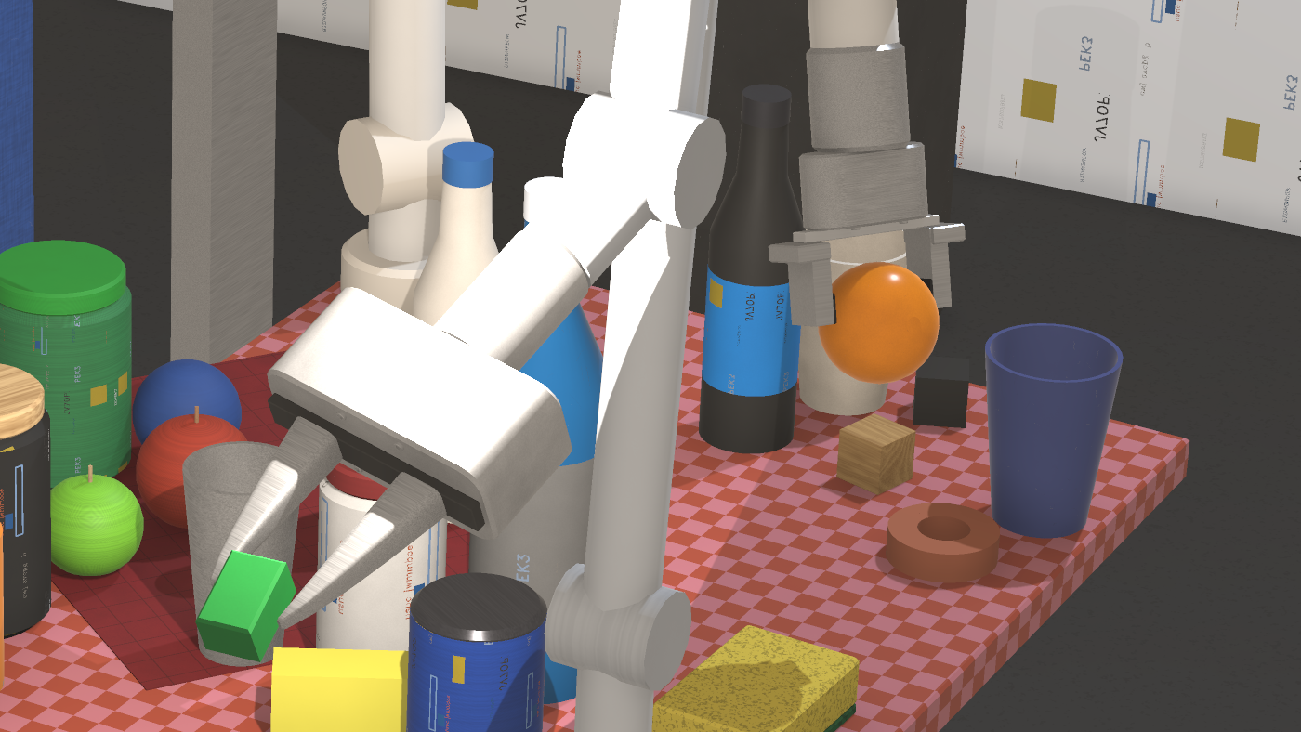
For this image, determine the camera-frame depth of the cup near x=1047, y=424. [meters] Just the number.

2.9

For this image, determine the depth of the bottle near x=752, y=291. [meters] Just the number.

3.0

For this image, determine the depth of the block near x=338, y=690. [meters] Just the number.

2.7

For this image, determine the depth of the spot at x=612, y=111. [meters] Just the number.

2.3

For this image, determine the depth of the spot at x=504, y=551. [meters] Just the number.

2.7

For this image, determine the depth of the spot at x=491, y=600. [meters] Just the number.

2.7

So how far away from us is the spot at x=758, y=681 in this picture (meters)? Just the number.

2.7

